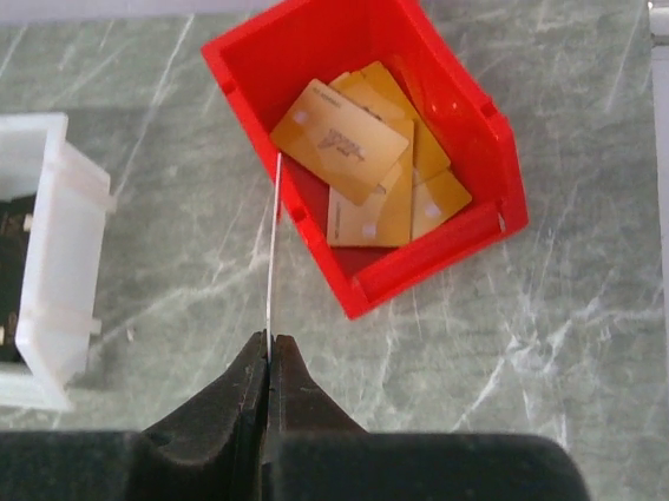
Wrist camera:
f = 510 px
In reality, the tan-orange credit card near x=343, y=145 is 54 mm wide.
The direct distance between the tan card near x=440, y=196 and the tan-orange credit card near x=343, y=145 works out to 73 mm.
